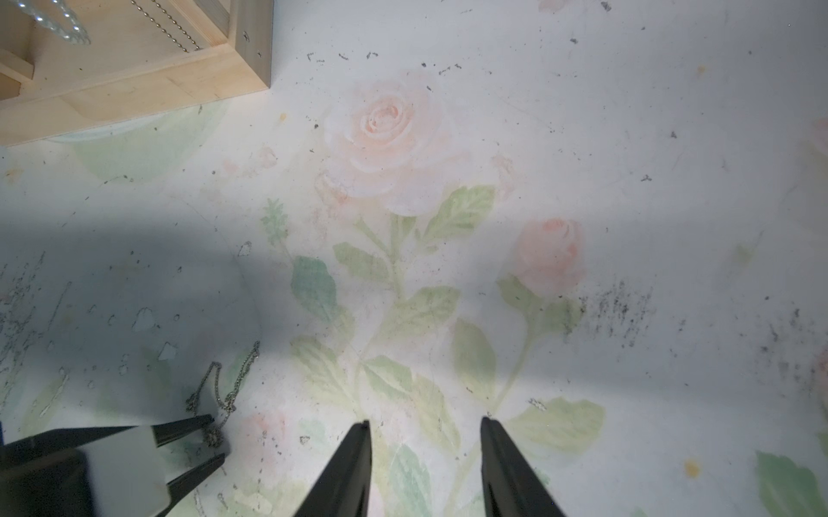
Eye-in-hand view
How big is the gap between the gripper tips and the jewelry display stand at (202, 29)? roughly 28.9 cm
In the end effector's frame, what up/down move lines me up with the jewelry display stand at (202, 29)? 13.9 cm up
